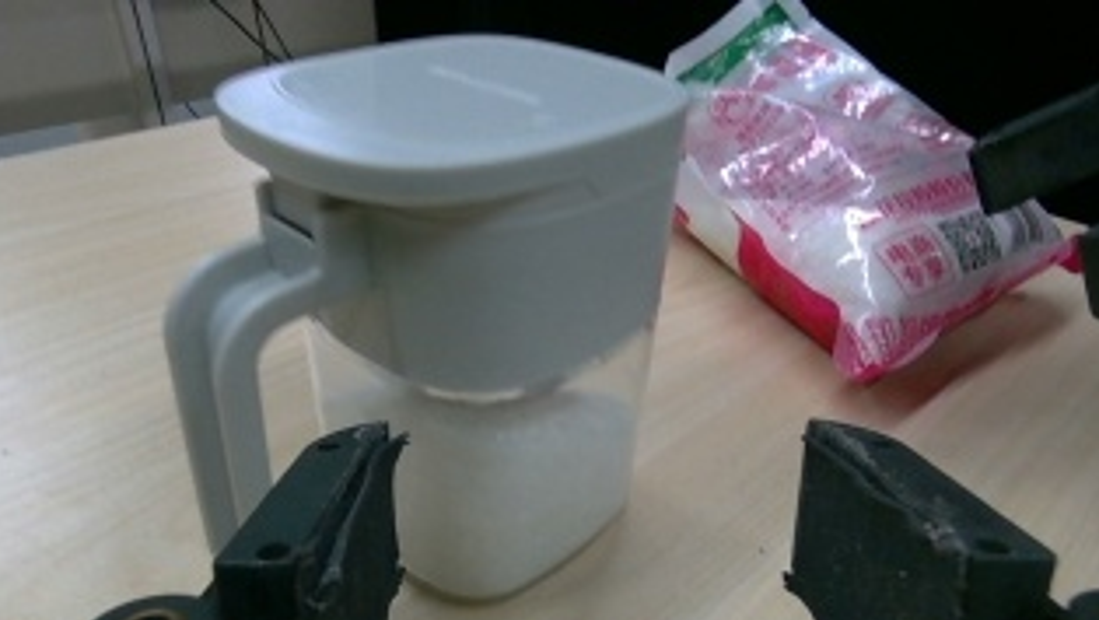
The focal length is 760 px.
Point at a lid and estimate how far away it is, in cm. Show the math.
Pixel: (453, 117)
Edges: (233, 143), (685, 93)
Span in the image = sqrt((685 - 233)^2 + (143 - 93)^2) = 455 px
Actual span: about 8.6 cm
Distance from the camera = focal length * actual span / span in the image = 760 * 8.6 / 455 = 14.4 cm
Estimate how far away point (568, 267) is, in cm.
14.0
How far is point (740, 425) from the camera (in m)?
0.26
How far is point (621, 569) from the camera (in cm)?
20.3
